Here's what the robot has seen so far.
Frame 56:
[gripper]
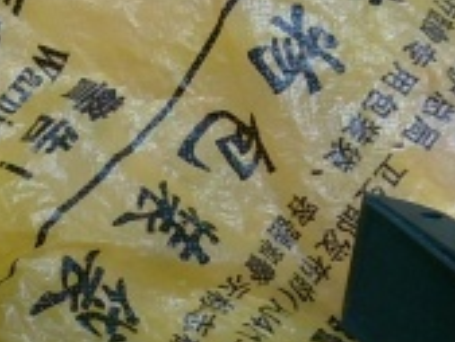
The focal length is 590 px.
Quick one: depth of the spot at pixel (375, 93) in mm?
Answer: approximately 141 mm
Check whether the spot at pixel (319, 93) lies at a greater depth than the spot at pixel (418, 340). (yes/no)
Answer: yes
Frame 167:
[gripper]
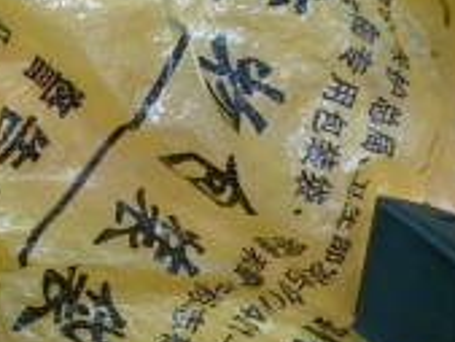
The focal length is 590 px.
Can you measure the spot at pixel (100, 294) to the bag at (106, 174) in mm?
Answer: approximately 22 mm
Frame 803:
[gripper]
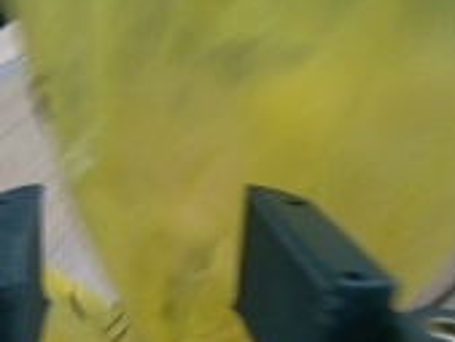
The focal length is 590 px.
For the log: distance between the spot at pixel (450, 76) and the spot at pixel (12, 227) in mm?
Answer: approximately 87 mm
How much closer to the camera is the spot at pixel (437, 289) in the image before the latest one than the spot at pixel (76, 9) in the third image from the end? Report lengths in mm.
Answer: 32 mm
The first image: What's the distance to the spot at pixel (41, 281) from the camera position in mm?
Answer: approximately 94 mm
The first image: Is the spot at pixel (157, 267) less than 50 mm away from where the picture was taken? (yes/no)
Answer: no
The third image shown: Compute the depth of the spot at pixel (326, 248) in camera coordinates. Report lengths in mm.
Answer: approximately 87 mm
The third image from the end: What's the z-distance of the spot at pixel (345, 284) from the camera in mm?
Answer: approximately 106 mm
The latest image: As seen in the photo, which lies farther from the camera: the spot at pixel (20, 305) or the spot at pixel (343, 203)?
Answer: the spot at pixel (343, 203)
